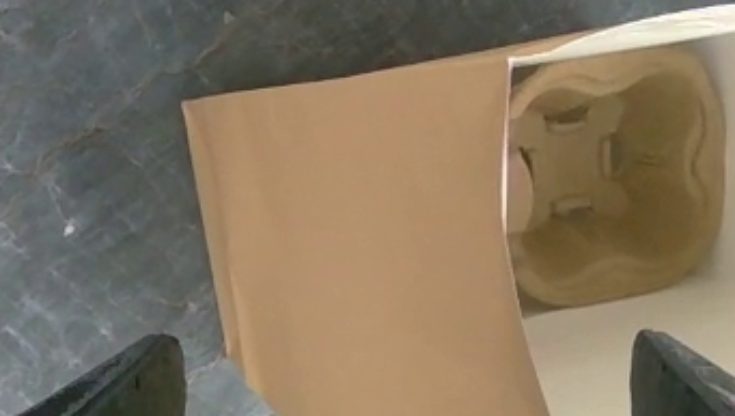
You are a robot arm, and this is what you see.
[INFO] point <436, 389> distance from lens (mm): 185
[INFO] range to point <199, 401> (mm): 399
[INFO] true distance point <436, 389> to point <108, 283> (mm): 230
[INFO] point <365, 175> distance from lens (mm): 202
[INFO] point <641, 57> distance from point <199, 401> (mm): 234
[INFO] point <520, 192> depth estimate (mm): 415
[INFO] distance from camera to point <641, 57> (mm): 374
